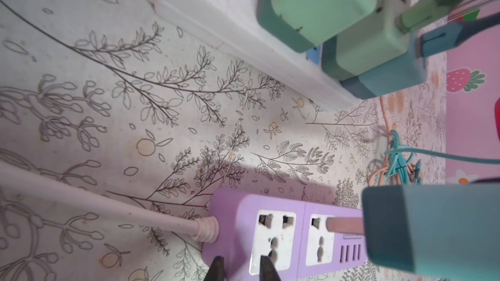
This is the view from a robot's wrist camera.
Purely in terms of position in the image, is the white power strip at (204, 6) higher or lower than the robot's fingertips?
higher

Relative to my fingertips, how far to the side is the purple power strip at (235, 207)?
left: 0.5 cm

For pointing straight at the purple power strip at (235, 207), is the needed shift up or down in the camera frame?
up

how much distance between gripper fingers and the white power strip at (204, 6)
approx. 12.0 cm

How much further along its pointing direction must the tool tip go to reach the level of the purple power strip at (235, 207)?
approx. 1.3 cm

